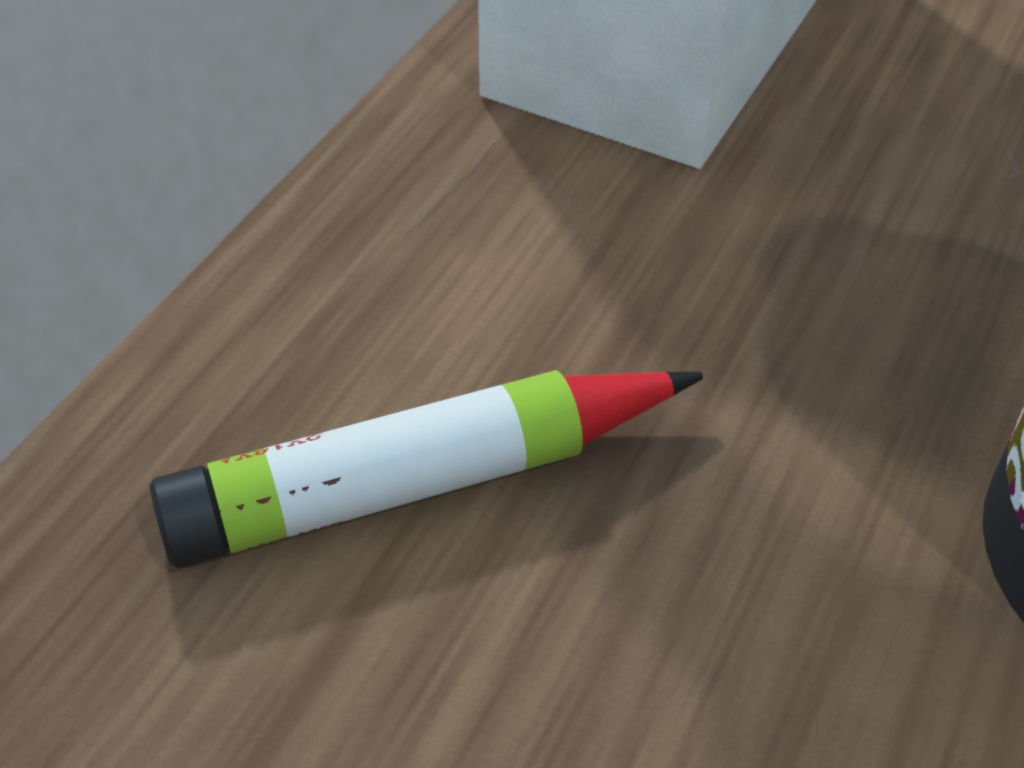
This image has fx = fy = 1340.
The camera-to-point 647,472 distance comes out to 9 in.
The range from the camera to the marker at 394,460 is 9 in.
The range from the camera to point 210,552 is 9 in.
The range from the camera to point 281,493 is 9 in.
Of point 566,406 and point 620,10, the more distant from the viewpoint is point 620,10.
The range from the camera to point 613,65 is 11 in.
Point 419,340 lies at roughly 10 in from the camera.
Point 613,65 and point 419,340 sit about 3 in from each other.
